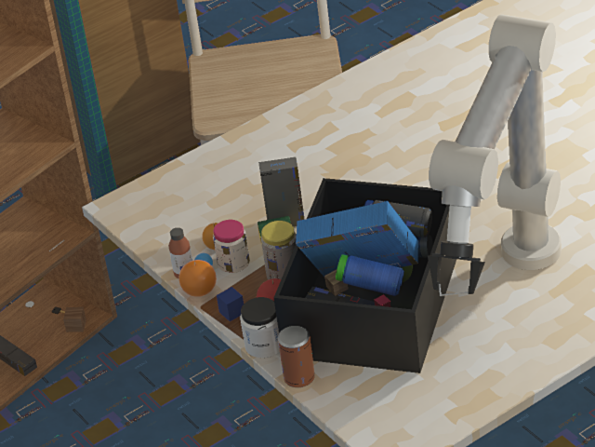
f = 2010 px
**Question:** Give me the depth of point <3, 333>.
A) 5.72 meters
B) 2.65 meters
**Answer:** A) 5.72 meters

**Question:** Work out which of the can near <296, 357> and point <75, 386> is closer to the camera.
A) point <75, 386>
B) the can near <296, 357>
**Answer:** B) the can near <296, 357>

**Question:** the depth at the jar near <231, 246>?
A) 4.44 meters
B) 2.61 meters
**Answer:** A) 4.44 meters

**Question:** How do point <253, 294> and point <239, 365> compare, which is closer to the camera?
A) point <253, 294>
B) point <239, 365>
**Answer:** A) point <253, 294>

